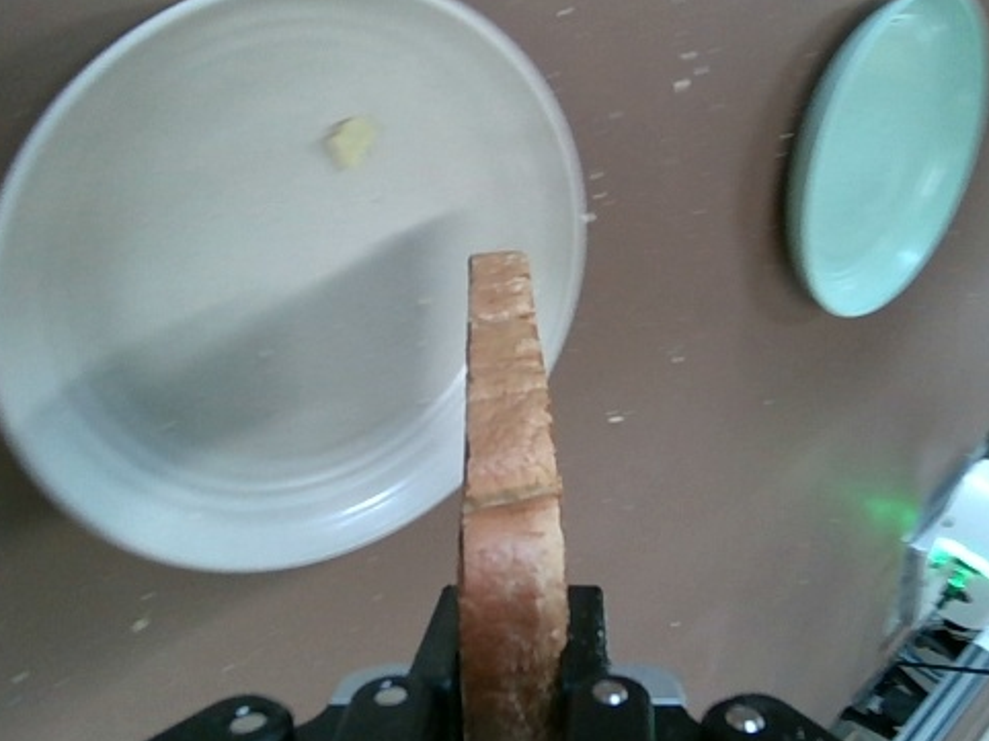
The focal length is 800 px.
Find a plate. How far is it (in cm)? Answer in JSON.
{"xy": [241, 218], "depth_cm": 24.5}
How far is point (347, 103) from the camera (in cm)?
25.6
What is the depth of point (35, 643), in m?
0.258
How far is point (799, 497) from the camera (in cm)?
62.4
